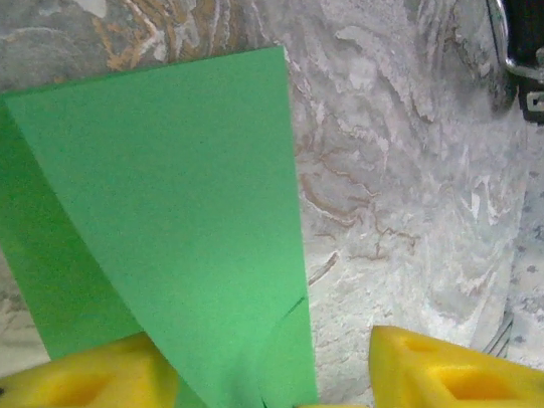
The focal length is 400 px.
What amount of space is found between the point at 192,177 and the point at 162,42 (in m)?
0.04

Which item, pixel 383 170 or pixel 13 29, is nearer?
pixel 13 29

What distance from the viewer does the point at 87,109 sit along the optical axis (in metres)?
0.09

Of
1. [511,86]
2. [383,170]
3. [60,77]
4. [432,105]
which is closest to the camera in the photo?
[60,77]

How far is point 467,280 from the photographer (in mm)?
382

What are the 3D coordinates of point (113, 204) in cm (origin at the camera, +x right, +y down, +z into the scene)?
(-4.0, 0.0, 9.9)

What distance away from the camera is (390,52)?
19.8 centimetres

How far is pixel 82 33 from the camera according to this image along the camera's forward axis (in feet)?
0.29

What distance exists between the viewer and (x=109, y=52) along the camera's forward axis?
95mm

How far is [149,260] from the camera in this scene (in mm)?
109

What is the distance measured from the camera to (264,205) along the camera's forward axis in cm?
14.2

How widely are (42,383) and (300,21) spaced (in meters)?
0.14

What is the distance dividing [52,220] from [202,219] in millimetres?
42

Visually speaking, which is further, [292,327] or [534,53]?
[534,53]

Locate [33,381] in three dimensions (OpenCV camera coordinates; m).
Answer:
(-0.040, 0.030, 0.066)

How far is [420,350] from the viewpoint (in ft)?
0.26

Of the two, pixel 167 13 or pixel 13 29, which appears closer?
pixel 13 29

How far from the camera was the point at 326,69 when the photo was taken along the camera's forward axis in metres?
0.16

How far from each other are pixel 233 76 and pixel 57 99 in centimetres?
5.3

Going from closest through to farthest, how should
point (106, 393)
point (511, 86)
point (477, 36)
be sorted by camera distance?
point (106, 393), point (477, 36), point (511, 86)

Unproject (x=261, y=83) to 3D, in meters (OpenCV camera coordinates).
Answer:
(-0.003, -0.040, 0.132)

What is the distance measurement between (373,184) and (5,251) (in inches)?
6.58

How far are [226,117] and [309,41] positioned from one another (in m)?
0.05
